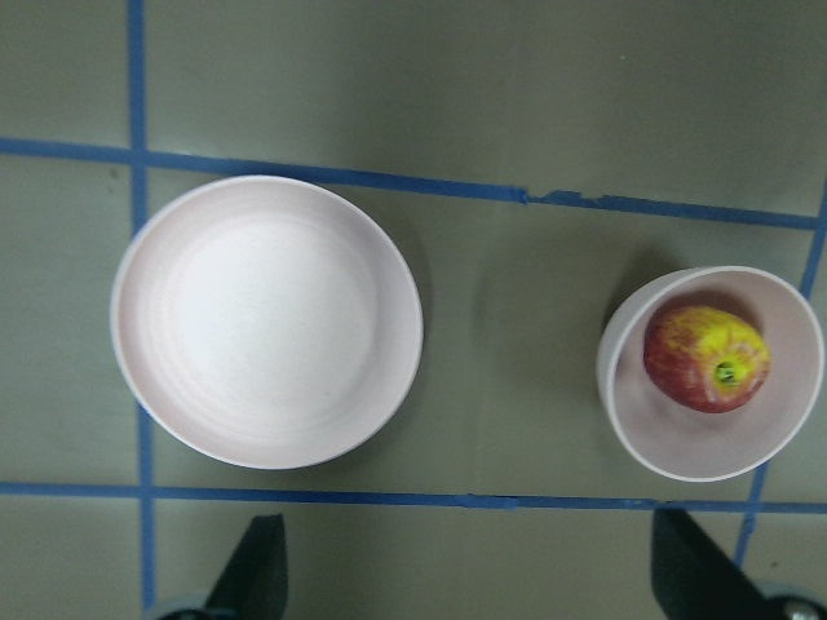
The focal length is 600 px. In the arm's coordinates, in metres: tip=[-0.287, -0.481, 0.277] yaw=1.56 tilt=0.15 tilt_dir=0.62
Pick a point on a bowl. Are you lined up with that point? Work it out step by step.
Bowl: pixel (688, 444)
Spot straight below the gripper: (401, 312)
Error right in the picture ≈ 0.211 m
Error up in the picture ≈ -0.106 m
Picture right, in the arm's axes = (cos(yaw), sin(yaw)) = (cos(1.56), sin(1.56)) = (0.011, 1.000)
Picture up, in the arm's axes = (-sin(yaw), cos(yaw)) = (-1.000, 0.011)
Move = error right × picture right + error up × picture up = 0.211 × (0.011, 1.000) + (-0.106) × (-1.000, 0.011) = (0.108, 0.210) m
New position = tip + move = (-0.287, -0.481) + (0.108, 0.210) = (-0.179, -0.271) m
Distance to move = √(0.108² + 0.210²) = 0.236 m
Lined up (within 0.02 m)? 0.236 ≥ 0.02, so no
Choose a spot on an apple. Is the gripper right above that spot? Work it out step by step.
Apple: pixel (704, 355)
Spot straight below the gripper: (401, 312)
Error right in the picture ≈ 0.196 m
Error up in the picture ≈ -0.026 m
Picture right, in the arm's axes = (cos(yaw), sin(yaw)) = (cos(1.56), sin(1.56)) = (0.011, 1.000)
Picture up, in the arm's axes = (-sin(yaw), cos(yaw)) = (-1.000, 0.011)
Move = error right × picture right + error up × picture up = 0.196 × (0.011, 1.000) + (-0.026) × (-1.000, 0.011) = (0.028, 0.196) m
New position = tip + move = (-0.287, -0.481) + (0.028, 0.196) = (-0.259, -0.285) m
Distance to move = √(0.028² + 0.196²) = 0.198 m
Lined up (within 0.02 m)? 0.198 ≥ 0.02, so no
